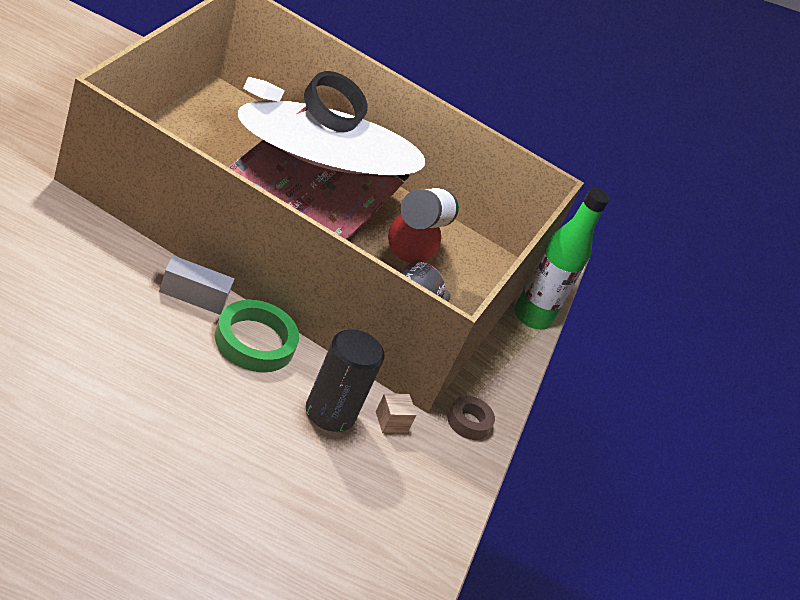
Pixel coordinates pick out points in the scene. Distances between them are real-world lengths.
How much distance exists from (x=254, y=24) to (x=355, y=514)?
2.722 feet

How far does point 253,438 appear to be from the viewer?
1669 mm

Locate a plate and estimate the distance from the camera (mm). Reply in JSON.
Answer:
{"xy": [329, 144], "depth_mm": 1936}

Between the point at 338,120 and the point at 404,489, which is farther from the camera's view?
the point at 338,120

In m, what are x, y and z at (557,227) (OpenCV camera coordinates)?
(0.227, -0.105, 2.007)

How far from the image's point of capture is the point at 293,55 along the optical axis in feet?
6.87

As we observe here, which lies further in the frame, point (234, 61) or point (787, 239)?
point (787, 239)

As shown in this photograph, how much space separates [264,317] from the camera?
1.81m

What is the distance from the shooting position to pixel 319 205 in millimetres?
1912

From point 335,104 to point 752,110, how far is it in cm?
285.4

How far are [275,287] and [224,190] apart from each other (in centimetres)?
14.4

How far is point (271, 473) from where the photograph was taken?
5.378 feet

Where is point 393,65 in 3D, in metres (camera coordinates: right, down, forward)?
(-0.019, -0.692, 4.101)

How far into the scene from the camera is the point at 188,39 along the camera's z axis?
2015mm

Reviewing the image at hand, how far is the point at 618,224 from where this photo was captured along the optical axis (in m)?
3.89

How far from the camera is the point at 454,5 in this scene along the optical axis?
4484mm

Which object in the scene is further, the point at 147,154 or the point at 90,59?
the point at 90,59

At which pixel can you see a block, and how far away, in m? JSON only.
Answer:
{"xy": [395, 413], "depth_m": 1.728}

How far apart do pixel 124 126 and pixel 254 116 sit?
20.7 centimetres
